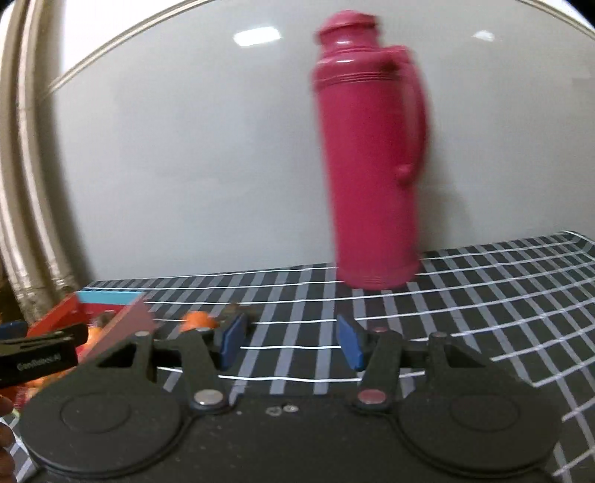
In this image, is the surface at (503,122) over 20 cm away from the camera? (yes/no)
yes
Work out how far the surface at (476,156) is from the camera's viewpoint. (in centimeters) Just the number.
37.7
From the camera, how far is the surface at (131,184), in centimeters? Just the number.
49.1
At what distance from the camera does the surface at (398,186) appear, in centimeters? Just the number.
30.4
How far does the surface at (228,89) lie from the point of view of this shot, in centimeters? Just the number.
40.3
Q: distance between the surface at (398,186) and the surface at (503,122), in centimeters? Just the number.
29.6
